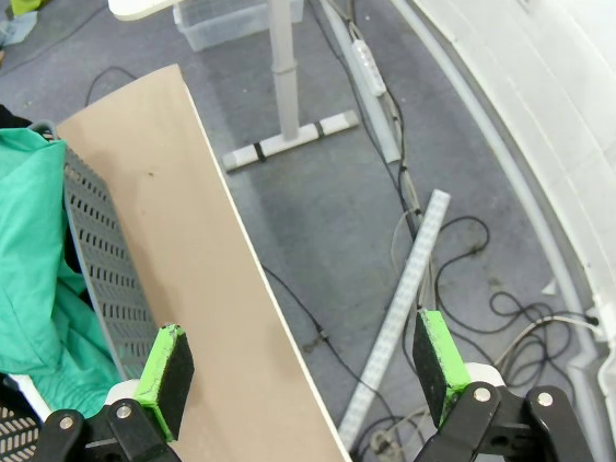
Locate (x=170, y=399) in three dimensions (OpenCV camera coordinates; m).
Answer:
(-0.042, 0.050, 0.108)

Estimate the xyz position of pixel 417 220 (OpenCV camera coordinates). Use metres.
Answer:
(0.371, -0.036, 1.322)

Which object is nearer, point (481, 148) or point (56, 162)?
point (56, 162)

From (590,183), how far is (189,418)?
4.094ft

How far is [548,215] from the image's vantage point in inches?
50.17

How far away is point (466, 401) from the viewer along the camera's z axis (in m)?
0.084

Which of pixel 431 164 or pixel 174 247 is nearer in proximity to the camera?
pixel 174 247

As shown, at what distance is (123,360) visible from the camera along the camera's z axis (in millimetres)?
268

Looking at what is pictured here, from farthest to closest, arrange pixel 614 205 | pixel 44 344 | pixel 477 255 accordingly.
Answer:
pixel 477 255, pixel 614 205, pixel 44 344

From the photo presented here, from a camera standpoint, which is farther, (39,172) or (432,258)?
(432,258)

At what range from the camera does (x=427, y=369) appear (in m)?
0.116

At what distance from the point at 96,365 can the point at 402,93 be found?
1425 mm

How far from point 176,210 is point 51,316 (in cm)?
18.5

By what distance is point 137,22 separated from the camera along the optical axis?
1572 mm

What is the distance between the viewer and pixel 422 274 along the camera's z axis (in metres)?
1.259

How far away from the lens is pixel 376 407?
1184 mm

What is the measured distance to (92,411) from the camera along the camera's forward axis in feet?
0.912

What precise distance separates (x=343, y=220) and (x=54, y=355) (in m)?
1.127

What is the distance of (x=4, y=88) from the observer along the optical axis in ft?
4.981

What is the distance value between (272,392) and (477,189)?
1.215 meters

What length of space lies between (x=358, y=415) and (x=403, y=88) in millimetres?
1193

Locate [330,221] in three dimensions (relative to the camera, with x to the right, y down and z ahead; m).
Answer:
(0.077, -0.031, 1.336)

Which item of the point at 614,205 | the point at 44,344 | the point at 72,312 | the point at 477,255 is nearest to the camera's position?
the point at 44,344
